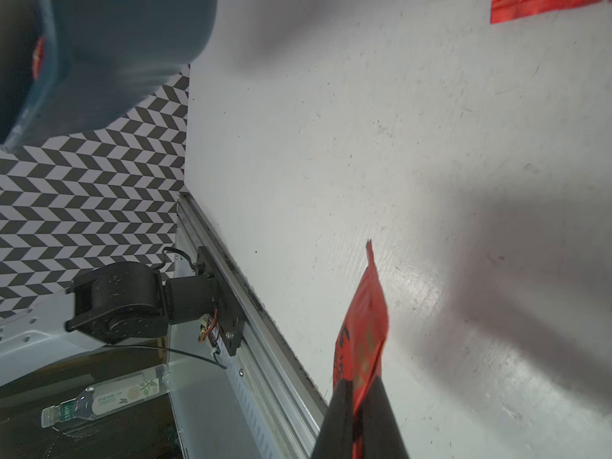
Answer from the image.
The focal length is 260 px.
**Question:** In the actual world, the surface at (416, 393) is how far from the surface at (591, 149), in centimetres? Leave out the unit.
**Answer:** 14

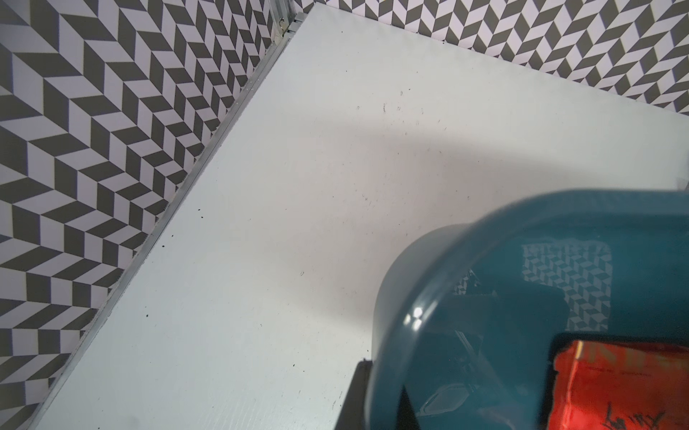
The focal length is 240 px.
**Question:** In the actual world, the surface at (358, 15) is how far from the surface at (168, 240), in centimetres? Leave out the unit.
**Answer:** 49

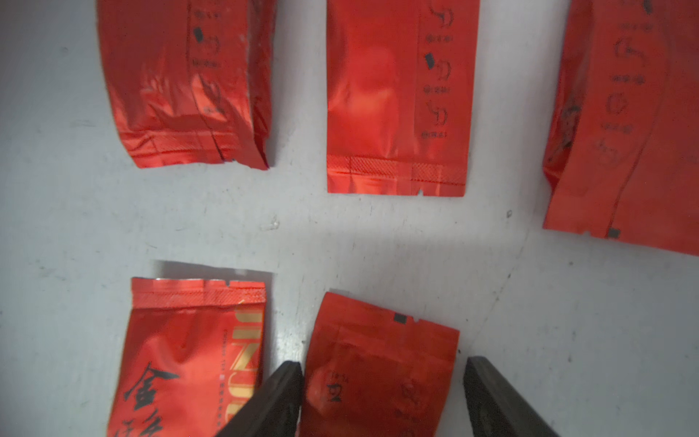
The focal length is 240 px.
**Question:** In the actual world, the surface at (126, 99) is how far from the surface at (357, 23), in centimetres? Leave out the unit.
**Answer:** 9

